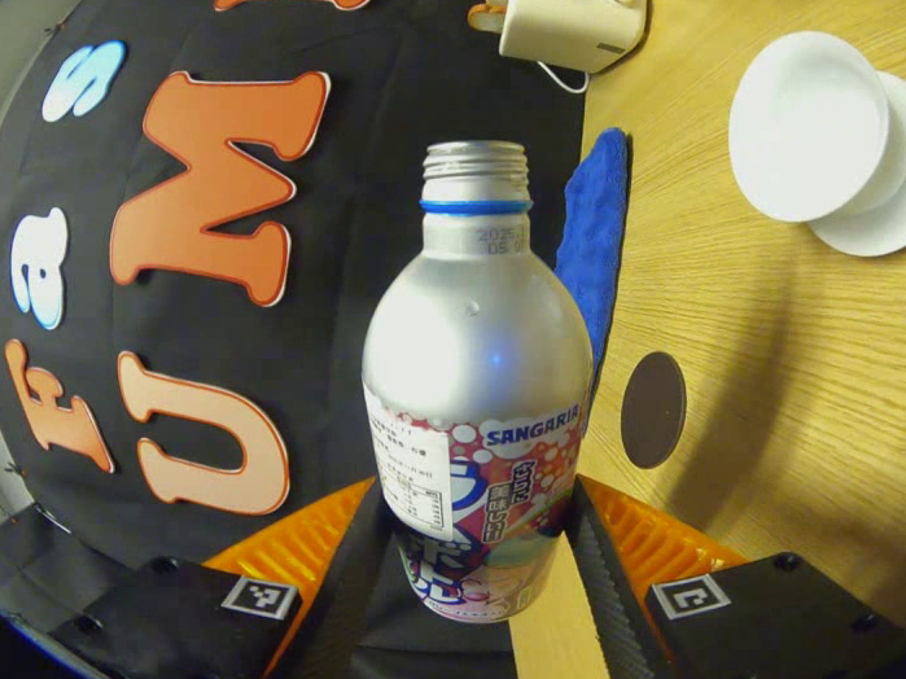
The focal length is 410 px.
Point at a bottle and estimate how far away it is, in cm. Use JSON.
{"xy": [477, 341], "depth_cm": 8.8}
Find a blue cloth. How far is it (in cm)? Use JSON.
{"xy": [581, 227], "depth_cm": 45.7}
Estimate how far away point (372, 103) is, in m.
0.486
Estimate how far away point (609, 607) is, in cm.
7.0
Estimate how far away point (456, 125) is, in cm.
50.8
